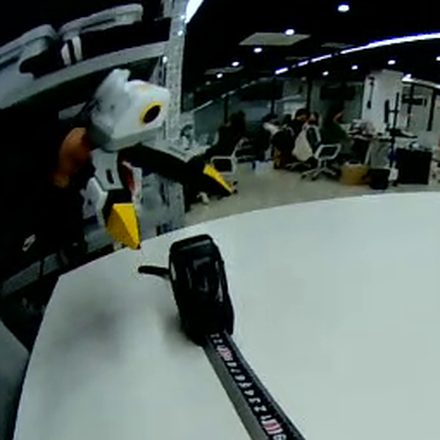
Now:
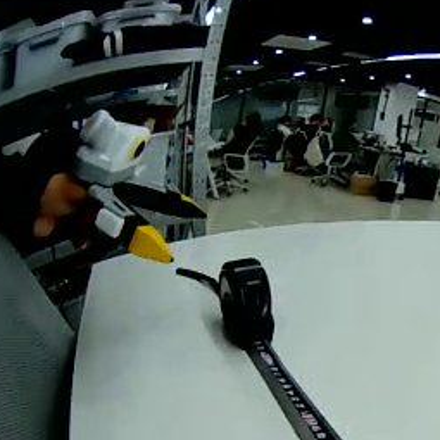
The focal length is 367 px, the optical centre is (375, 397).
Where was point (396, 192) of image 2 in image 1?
[389, 178]
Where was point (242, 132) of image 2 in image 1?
[227, 133]
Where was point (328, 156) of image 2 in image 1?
[317, 149]
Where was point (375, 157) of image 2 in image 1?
[365, 146]
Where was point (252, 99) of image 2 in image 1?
[236, 100]
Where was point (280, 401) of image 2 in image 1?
[236, 404]
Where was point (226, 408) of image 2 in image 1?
[173, 417]
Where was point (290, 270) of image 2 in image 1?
[264, 253]
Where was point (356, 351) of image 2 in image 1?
[338, 331]
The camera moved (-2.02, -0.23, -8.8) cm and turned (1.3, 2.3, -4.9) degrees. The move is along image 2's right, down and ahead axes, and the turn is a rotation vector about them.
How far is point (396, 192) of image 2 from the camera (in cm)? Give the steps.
Match in image 1: (389, 178)
Lens distortion: too large to triangulate
Estimated depth ≈ 417.8 cm
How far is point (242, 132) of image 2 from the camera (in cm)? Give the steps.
Match in image 1: (227, 133)
Lens distortion: too large to triangulate
Estimated depth ≈ 350.9 cm
